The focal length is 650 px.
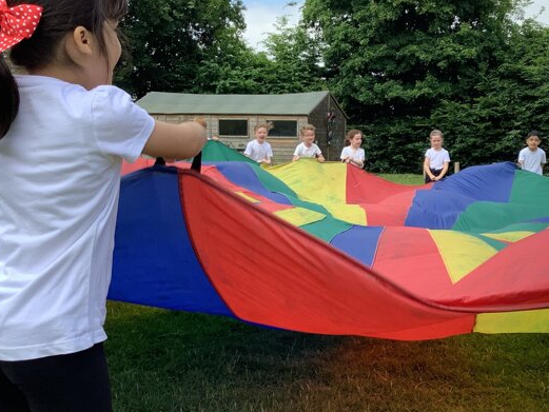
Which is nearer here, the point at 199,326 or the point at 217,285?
the point at 217,285

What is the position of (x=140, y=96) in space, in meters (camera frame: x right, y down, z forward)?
(-4.47, -3.67, 21.97)

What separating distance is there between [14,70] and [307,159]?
3.18 metres

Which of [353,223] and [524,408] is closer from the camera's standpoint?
[524,408]

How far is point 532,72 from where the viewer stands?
15.9 meters

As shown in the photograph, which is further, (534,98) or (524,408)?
(534,98)

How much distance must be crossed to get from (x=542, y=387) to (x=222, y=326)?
1659 millimetres

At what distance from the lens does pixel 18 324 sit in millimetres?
1011

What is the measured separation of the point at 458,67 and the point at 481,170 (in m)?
14.1

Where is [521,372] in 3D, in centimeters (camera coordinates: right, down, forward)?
(112, 76, 287)

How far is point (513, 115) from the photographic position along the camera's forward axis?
631 inches

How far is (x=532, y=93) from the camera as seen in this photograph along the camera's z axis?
15.8 m

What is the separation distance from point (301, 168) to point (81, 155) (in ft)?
10.3

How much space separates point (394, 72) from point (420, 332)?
16.7m

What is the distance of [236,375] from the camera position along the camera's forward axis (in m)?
2.81

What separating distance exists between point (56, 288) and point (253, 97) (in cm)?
1499

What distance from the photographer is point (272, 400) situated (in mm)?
2541

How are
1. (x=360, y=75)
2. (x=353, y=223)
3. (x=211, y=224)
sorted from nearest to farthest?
(x=211, y=224)
(x=353, y=223)
(x=360, y=75)

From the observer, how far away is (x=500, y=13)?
18.3 metres

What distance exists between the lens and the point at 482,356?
10.1 ft

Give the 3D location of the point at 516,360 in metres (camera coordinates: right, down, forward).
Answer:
(1.15, 0.74, 3.02)

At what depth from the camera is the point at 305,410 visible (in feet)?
8.02

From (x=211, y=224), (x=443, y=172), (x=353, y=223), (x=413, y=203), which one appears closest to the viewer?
(x=211, y=224)
